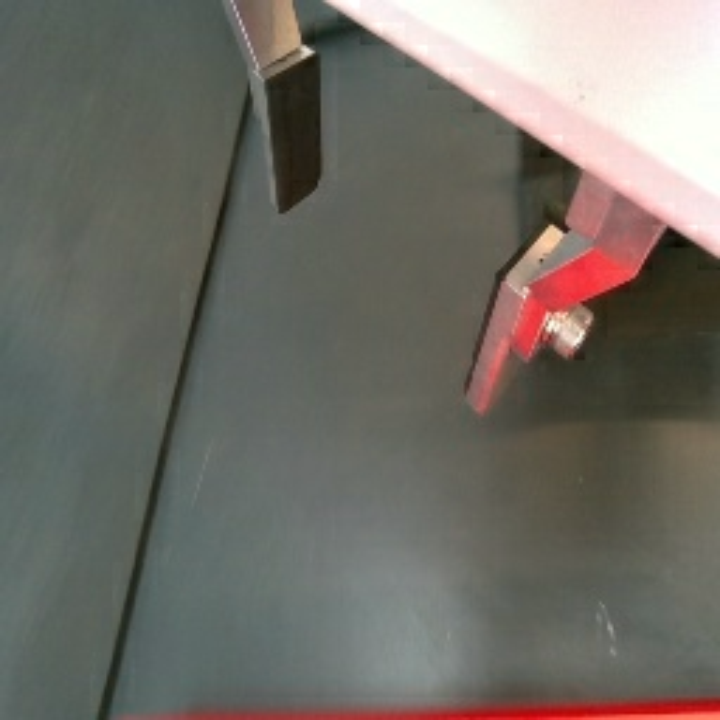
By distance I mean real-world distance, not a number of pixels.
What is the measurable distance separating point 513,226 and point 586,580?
0.477 feet

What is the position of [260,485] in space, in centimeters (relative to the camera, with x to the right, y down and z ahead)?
(-5.0, 5.0, 24.2)

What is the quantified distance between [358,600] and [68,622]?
145mm

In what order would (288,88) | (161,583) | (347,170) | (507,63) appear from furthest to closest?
1. (347,170)
2. (161,583)
3. (288,88)
4. (507,63)

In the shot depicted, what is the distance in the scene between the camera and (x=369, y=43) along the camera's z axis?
0.349 meters

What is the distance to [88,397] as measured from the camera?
0.244 metres

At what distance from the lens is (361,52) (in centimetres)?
34.8

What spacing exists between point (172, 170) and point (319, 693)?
263 mm

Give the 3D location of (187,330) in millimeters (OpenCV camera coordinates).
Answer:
(-107, -16, 285)

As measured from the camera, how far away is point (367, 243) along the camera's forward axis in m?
0.279

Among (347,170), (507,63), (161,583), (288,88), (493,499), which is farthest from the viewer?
(347,170)

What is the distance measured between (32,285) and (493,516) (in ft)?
0.853

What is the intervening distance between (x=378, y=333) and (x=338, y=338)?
0.024 metres

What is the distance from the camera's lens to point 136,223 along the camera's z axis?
0.925 feet

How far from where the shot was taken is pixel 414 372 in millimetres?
239

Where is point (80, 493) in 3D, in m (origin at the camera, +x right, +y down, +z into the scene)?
(-0.144, 0.052, 0.232)

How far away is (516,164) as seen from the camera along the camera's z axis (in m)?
0.268

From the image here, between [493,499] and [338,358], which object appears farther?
[338,358]

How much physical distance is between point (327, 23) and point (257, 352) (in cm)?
22.6

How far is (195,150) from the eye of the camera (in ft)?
1.047

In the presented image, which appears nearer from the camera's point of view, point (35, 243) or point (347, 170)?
point (35, 243)

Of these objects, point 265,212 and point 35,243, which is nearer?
point 35,243

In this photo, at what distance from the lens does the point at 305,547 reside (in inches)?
8.77
